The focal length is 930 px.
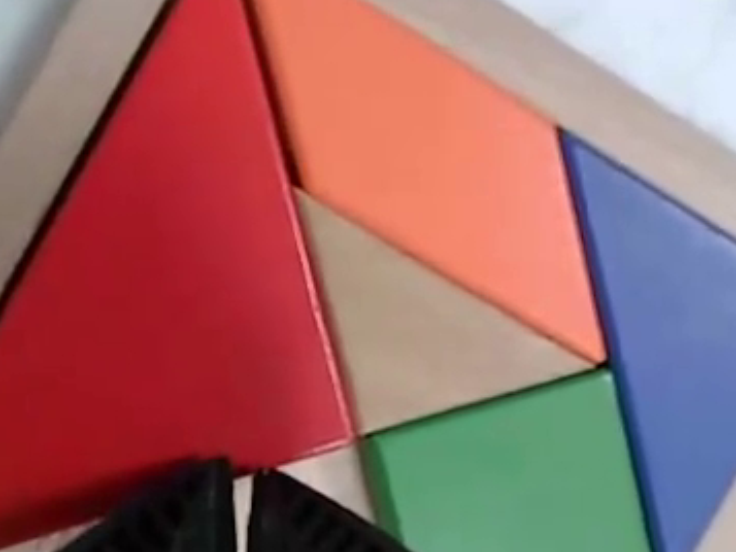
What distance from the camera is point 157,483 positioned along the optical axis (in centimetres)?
12.0

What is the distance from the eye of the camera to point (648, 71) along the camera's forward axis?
5.63 inches

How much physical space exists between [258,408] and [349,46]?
4.9cm

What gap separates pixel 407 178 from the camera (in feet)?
0.416

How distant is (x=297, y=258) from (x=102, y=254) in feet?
0.084

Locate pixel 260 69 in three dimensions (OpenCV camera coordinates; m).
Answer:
(-0.014, -0.027, 0.123)

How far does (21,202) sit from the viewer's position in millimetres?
118

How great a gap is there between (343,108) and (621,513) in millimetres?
68

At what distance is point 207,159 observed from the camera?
0.121 meters

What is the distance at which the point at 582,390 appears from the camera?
0.133m

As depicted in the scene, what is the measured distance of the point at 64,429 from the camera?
118 mm

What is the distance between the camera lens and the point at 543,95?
5.17 inches

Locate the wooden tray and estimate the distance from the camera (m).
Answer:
(42, 147), 0.118 m

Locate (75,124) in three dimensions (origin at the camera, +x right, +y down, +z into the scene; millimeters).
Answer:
(-38, -20, 119)

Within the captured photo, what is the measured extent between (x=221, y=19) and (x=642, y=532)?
90mm
